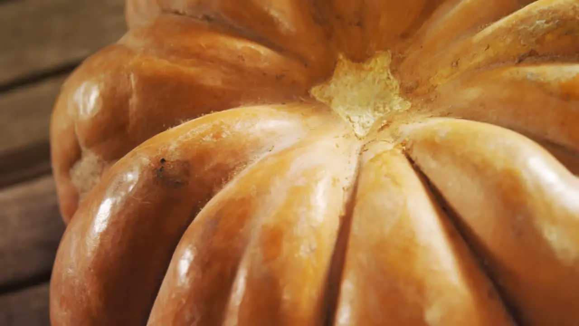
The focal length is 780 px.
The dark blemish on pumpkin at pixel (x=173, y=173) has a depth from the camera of 35 cm.
